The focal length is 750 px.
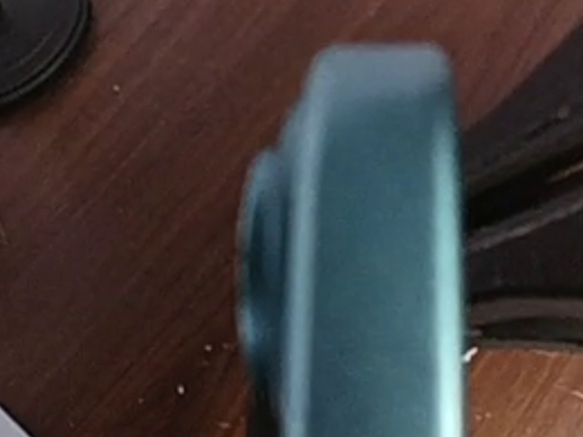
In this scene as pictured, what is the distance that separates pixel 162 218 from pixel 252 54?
101 mm

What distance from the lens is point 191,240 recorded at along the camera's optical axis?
34.9 centimetres

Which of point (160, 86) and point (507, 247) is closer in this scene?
point (507, 247)

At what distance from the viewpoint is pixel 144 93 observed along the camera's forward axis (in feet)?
1.264

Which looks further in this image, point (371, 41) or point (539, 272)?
point (371, 41)

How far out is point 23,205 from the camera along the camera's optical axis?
0.364 meters

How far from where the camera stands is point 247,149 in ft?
1.201

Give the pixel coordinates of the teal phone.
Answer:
[355,359]

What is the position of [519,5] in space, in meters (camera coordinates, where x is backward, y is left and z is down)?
(-0.390, -0.125, -0.117)

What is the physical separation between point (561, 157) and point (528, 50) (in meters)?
0.301

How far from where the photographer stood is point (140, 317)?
33.6cm

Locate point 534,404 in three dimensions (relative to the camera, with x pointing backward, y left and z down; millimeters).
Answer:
(-304, -102, 81)

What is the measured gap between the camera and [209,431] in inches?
12.31

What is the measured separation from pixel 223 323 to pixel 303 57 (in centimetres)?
14.6

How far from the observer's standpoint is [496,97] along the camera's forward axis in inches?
14.42

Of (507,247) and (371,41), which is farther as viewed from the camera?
(371,41)

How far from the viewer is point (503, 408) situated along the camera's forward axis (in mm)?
305

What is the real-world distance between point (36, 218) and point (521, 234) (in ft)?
1.013
